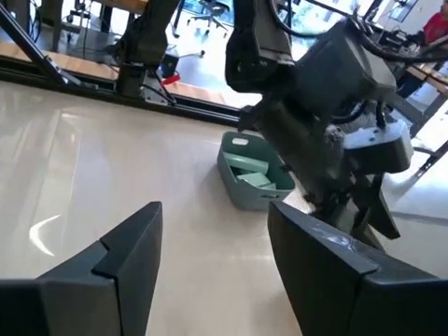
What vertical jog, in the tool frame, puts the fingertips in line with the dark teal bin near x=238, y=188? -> 14.9 cm down
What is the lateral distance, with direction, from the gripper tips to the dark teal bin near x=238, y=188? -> 5.9 cm to the right
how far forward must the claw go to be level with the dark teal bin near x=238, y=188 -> 34.7 cm
